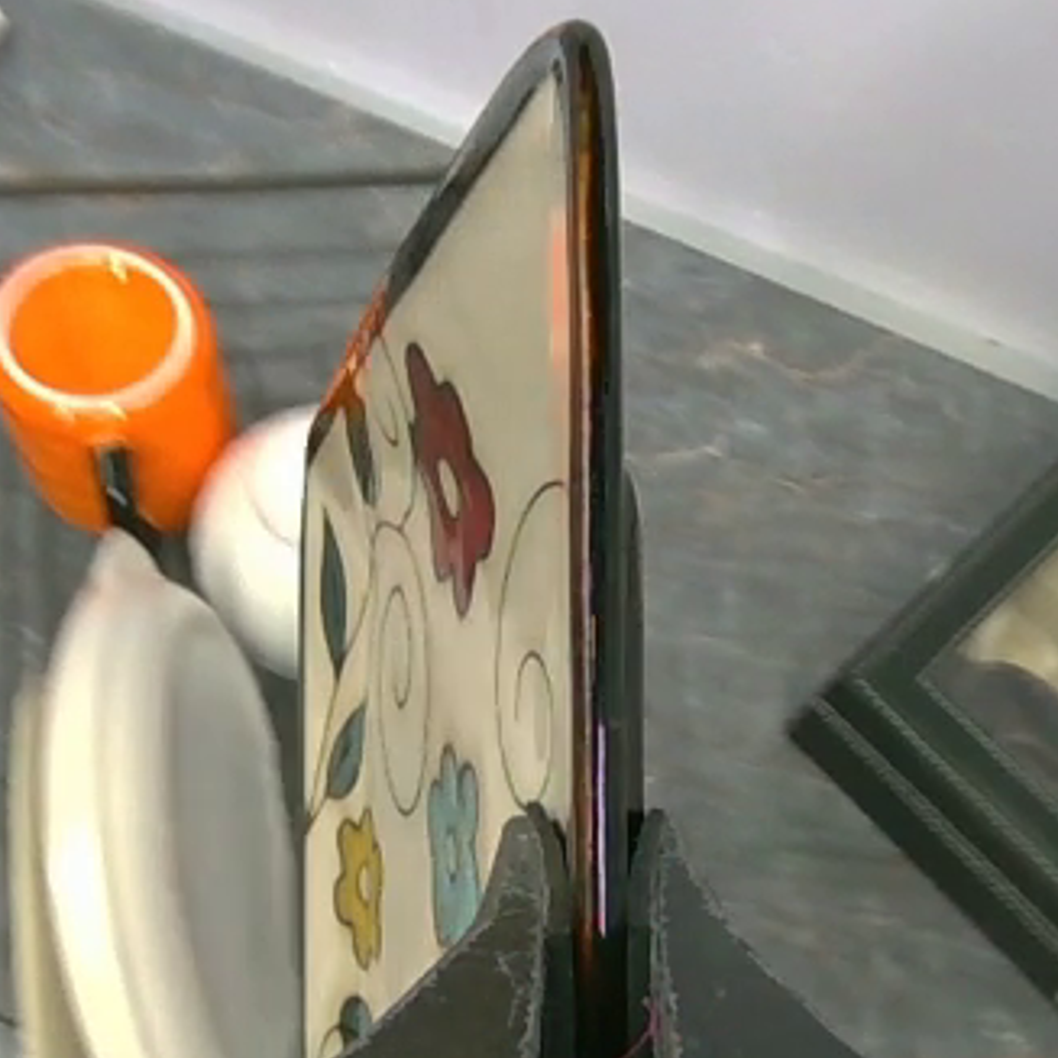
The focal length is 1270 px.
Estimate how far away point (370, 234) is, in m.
0.627
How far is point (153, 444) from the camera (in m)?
0.476
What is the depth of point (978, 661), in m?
0.509
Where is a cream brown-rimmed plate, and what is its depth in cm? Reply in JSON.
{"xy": [166, 862], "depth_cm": 33.8}
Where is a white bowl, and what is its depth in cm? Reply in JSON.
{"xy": [247, 519], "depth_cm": 47.3}
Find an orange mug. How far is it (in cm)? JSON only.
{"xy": [101, 367], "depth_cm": 46.7}
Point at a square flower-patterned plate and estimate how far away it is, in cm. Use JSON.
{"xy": [461, 538], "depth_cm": 18.0}
